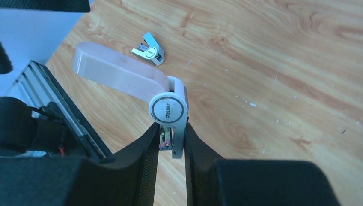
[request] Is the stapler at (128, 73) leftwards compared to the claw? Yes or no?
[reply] Yes
